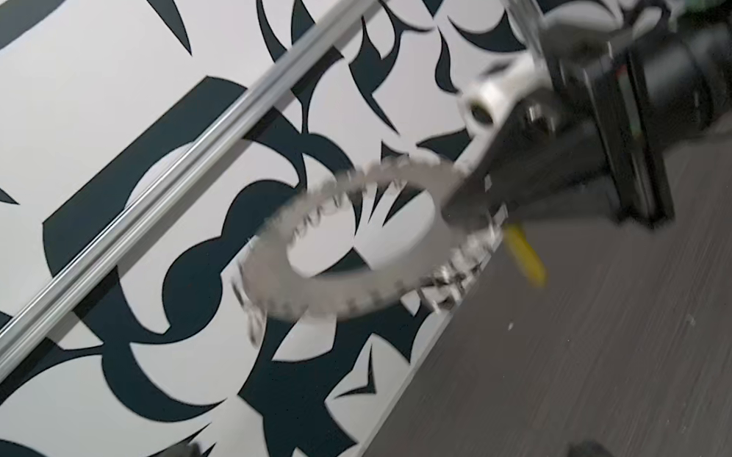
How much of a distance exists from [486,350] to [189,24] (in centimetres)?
53.0

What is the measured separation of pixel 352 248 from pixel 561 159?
0.49 m

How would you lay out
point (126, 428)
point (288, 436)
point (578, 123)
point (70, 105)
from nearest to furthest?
point (578, 123), point (70, 105), point (126, 428), point (288, 436)

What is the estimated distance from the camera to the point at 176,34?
0.56m

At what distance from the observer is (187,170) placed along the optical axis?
554 millimetres

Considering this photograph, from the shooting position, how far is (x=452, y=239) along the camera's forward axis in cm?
24.6

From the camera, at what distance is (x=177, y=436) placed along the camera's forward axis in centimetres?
59.8

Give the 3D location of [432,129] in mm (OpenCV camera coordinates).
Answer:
(107, -148, 766)

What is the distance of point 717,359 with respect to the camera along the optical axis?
1.510ft

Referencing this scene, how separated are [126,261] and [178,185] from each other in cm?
9.9

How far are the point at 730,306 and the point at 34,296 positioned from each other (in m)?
0.70

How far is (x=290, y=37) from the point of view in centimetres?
63.3

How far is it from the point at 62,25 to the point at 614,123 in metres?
0.54

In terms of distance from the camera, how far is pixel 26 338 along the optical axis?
48.7 centimetres

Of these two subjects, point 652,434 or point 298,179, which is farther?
point 298,179

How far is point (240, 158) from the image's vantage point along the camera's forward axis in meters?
0.61

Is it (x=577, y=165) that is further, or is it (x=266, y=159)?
(x=266, y=159)

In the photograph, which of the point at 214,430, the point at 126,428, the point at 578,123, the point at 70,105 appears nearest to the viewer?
the point at 578,123

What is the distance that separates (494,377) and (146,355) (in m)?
0.41

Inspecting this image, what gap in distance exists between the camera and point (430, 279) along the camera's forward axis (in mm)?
225

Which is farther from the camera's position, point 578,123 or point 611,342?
point 611,342

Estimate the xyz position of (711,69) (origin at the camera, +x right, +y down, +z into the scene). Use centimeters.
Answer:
(16.0, -6.9, 22.0)

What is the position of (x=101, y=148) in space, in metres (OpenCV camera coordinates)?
(-0.284, -0.082, 0.533)
